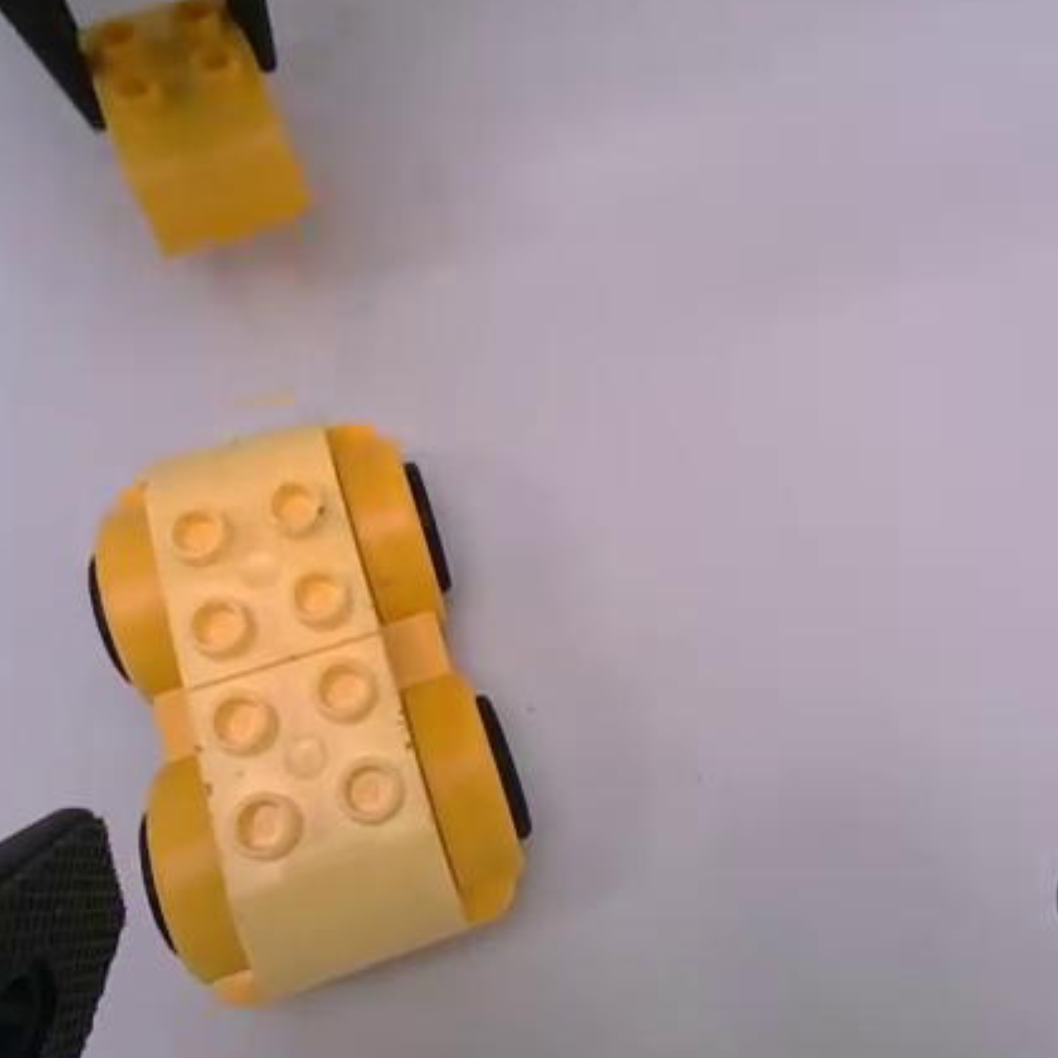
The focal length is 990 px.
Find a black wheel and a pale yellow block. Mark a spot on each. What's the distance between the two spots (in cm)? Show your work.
Black wheel: at (484, 706), depth ≈ 17.1 cm
Pale yellow block: at (260, 573), depth ≈ 16.0 cm
Offset in the image plane ≈ 4.3 cm
Depth offset = 17.1 - 16.0 = 1.1 cm
Distance = √(offset in the image plane² + depth offset²) = √(4.3² + 1.1²) = 4.4 cm
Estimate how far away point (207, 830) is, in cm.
15.1
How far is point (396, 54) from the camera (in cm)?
25.4
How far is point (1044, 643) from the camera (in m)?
0.208
